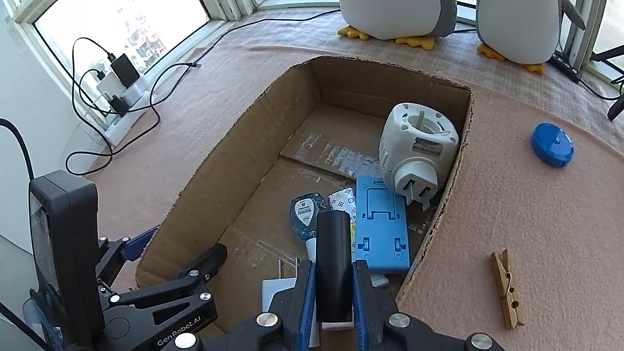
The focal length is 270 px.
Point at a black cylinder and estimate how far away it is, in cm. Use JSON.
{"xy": [332, 264], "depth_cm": 11.6}
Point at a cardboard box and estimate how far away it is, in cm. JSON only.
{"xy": [310, 133], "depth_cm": 26.0}
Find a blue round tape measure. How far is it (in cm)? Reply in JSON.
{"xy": [552, 145], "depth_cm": 19.1}
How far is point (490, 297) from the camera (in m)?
0.16
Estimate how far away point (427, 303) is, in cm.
17.0
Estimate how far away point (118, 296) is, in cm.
12.3
